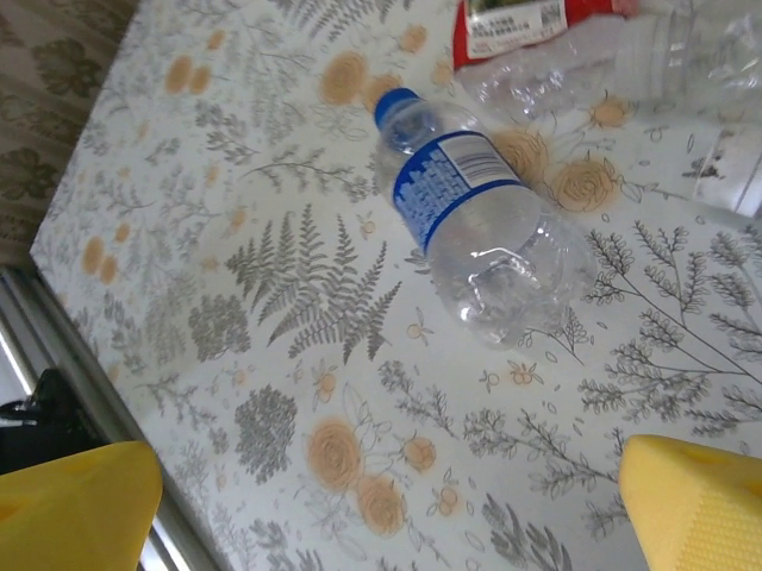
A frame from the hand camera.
> If I'm facing the camera, should I look to my left or right of the white cap at (641, 62) to find the bottle at (508, 261)?
right
> If your gaze crosses the photo side to side and lands on the bottle at (508, 261) later than the white cap at (641, 62), which edge is it heading toward, left or right?
left
